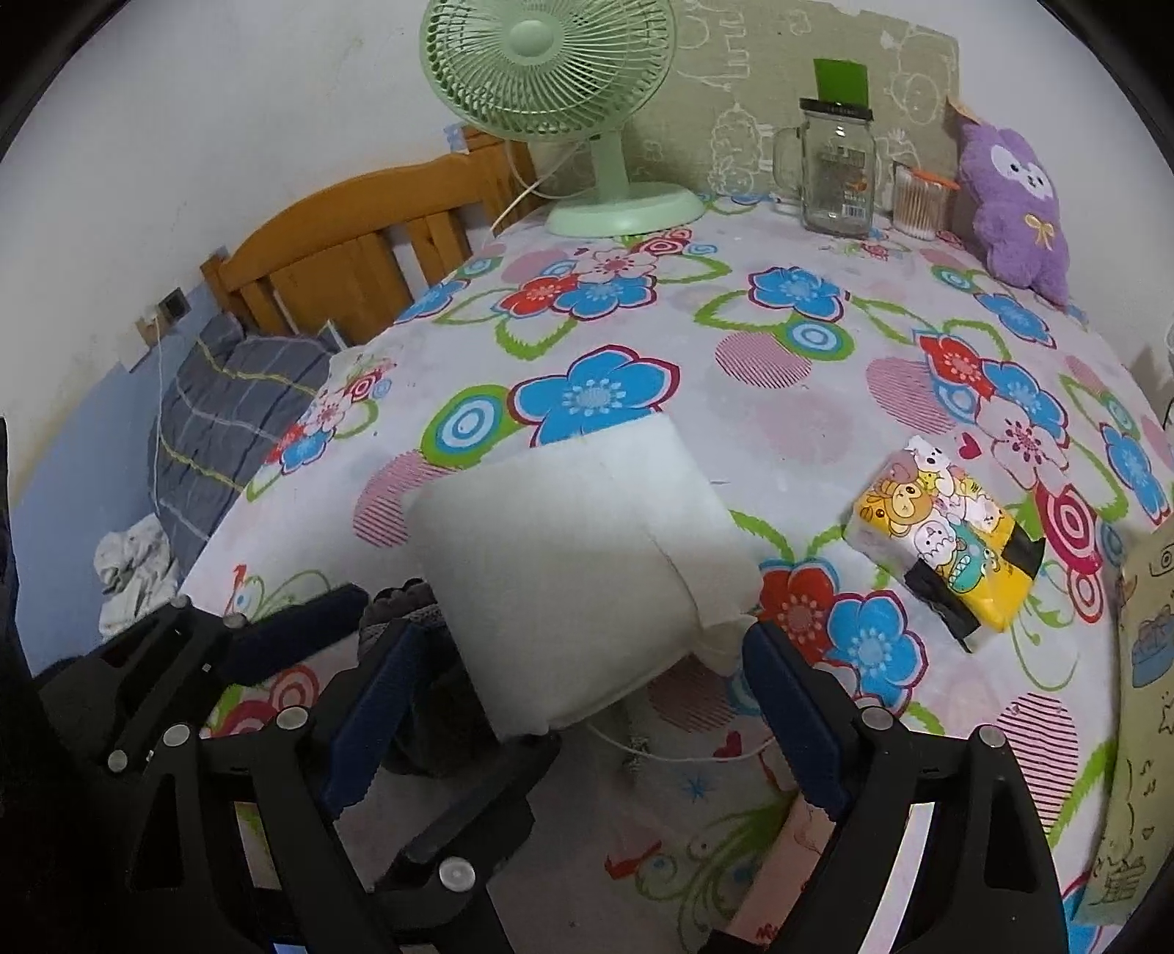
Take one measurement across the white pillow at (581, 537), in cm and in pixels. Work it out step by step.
Actual span ≈ 7.1 cm
Edges: (551, 443), (631, 691)
Span in the image = √((631 − 551)² + (691 − 443)²) = 261 px
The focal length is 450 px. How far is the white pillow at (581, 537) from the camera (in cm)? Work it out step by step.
Depth = focal length × actual span / span in the image = 450 × 7.1 / 261 = 12.2 cm
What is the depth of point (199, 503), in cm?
59.5
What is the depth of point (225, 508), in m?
0.590
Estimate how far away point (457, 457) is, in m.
0.216
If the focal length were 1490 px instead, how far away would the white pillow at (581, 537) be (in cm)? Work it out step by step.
Depth = focal length × actual span / span in the image = 1490 × 7.1 / 261 = 40.5 cm
